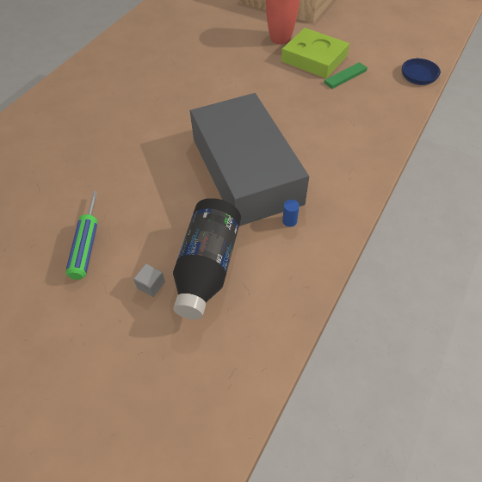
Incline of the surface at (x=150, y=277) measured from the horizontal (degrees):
1
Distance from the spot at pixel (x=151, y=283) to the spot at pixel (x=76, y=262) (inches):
3.5
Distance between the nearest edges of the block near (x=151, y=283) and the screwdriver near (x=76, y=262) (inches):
2.2
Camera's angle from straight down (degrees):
35
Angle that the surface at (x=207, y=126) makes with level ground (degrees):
0
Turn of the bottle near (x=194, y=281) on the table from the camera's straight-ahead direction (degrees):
13
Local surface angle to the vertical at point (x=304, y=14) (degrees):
0
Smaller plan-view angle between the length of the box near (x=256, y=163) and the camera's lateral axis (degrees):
69
